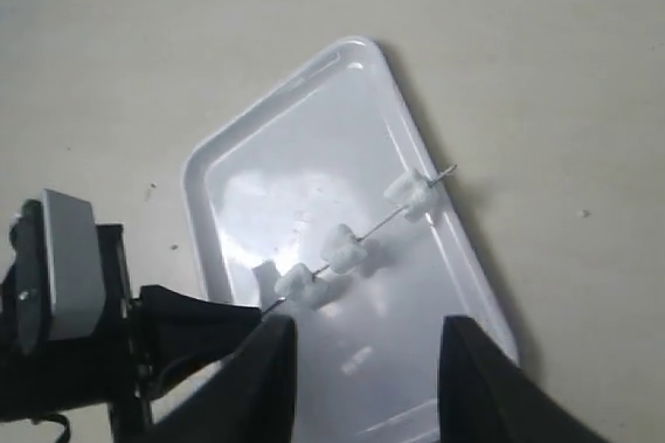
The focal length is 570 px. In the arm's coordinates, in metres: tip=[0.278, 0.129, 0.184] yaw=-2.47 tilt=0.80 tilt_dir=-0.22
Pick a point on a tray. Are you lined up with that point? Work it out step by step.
Tray: pixel (307, 163)
Where the gripper would land if lowered vertically: (583, 352)
Error right in the picture ≈ -0.179 m
Error up in the picture ≈ 0.124 m
Picture right, in the arm's axes = (cos(yaw), sin(yaw)) = (cos(-2.47), sin(-2.47)) = (-0.783, -0.622)
Picture up, in the arm's axes = (-sin(yaw), cos(yaw)) = (0.622, -0.783)
Move = error right × picture right + error up × picture up = -0.179 × (-0.783, -0.622) + 0.124 × (0.622, -0.783) = (0.217, 0.014) m
Goal = tip + move = (0.278, 0.129) + (0.217, 0.014) = (0.495, 0.143) m
Length of the move = √(0.217² + 0.014²) = 0.217 m
Lined up (within 0.02 m)? 0.217 ≥ 0.02, so no
